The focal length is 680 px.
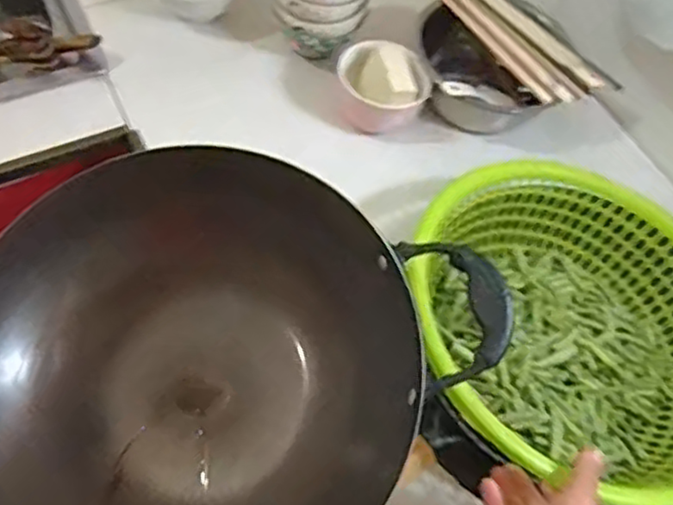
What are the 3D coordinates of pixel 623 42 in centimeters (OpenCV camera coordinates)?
(36.1, -26.6, 88.6)

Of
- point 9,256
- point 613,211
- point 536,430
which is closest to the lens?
point 9,256

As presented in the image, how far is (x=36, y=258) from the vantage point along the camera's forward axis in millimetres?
526

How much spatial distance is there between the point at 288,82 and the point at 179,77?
0.143 meters

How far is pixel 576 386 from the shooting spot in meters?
0.686

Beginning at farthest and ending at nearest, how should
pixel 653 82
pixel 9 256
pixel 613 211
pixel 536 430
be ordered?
pixel 653 82, pixel 613 211, pixel 536 430, pixel 9 256

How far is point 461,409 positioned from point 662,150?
0.466 metres

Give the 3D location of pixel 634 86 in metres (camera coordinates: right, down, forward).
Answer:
(0.376, -0.211, 0.890)

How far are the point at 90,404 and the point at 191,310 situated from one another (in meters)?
0.111

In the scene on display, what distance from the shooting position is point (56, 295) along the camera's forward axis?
53.8cm

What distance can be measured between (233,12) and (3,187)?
367mm

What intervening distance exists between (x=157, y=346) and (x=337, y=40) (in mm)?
470

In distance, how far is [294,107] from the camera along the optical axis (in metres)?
0.884

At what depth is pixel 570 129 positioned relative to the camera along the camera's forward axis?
34.58 inches

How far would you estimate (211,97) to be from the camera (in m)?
0.882

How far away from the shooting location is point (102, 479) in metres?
0.513

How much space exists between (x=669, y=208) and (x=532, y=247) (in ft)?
0.656

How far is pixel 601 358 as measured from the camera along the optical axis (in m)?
0.709

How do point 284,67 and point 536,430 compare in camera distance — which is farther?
point 284,67

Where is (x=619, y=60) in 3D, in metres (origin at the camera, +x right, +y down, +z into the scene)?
(0.359, -0.246, 0.895)

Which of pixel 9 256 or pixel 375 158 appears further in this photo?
pixel 375 158

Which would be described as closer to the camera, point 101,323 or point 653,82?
point 101,323

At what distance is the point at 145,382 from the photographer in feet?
1.820
